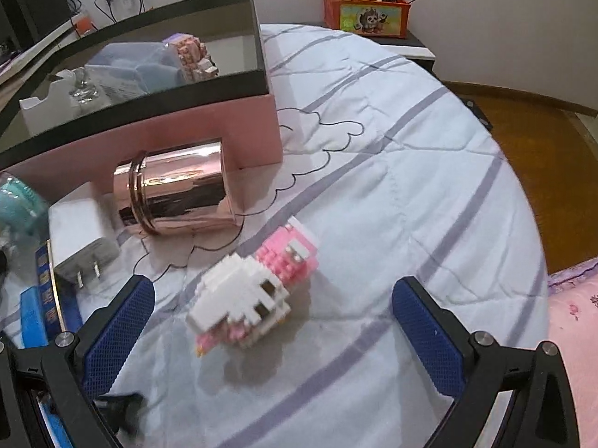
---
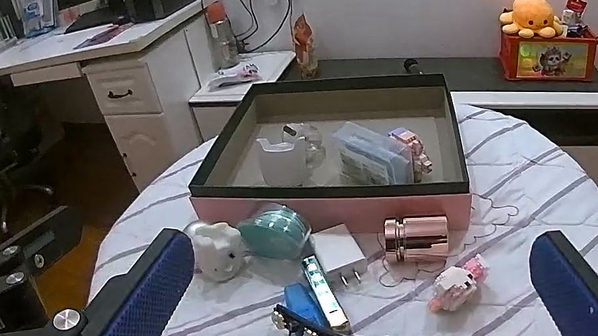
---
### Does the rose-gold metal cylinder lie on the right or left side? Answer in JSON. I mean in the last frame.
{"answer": "right"}

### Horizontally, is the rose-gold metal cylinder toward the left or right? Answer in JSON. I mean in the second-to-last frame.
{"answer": "left"}

